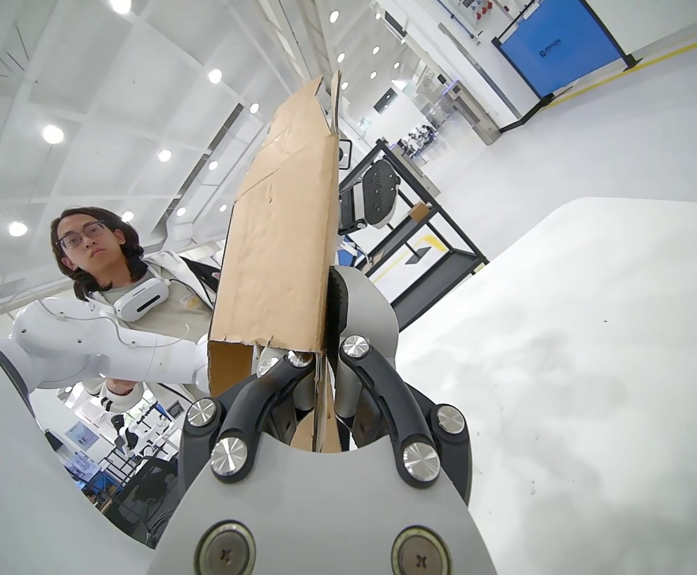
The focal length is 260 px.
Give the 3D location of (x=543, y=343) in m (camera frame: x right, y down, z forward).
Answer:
(0.264, 0.074, 0.313)

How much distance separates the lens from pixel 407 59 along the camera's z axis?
460.3cm

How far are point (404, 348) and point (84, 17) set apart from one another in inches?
143.02

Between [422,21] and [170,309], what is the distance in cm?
436.8

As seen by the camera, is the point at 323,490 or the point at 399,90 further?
the point at 399,90

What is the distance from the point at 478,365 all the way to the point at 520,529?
0.652 feet

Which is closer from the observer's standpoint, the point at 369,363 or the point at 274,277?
the point at 369,363

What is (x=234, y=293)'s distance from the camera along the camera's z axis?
116 millimetres

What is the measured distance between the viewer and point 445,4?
2.820m

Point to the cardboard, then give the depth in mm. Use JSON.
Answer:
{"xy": [277, 246], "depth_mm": 110}

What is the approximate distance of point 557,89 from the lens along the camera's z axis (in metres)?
2.900

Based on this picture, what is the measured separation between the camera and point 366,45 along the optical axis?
180.26 inches

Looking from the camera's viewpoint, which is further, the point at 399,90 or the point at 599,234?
the point at 399,90

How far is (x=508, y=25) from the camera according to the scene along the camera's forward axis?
2.790 metres

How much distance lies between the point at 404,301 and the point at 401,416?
1.413 meters

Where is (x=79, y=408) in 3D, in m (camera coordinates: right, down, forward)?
(-3.266, 1.599, 3.312)

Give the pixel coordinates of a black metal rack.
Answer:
(434, 226)

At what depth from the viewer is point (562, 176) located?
6.117 feet

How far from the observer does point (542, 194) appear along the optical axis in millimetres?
1918
